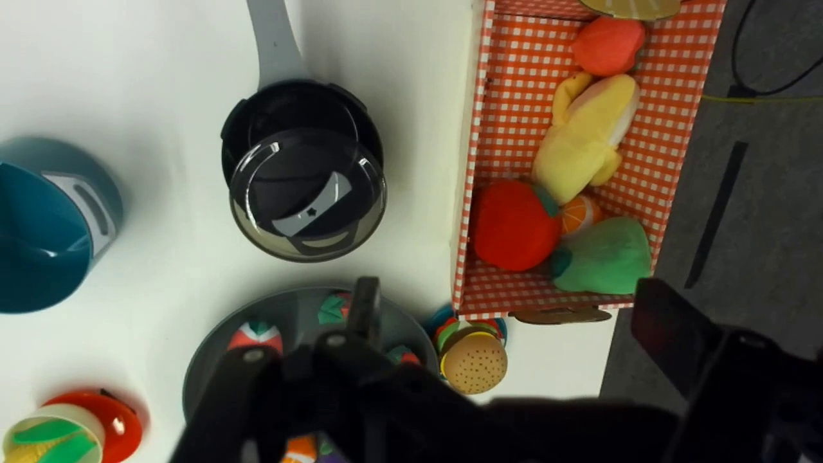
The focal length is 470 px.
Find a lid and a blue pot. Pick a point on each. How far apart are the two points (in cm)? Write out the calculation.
Lid: pixel (307, 188), depth ≈ 33.3 cm
Blue pot: pixel (44, 208), depth ≈ 38.2 cm
Difference in the image plane ≈ 22.4 cm
Depth difference = 38.2 − 33.3 = 4.9 cm
Straight-line distance = √(difference in the image plane² + depth difference²) = √(22.4² + 4.9²) = 22.9 cm
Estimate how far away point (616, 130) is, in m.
0.390
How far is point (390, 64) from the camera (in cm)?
39.7
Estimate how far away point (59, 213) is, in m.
0.385
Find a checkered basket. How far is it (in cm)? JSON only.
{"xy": [530, 27], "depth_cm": 40.2}
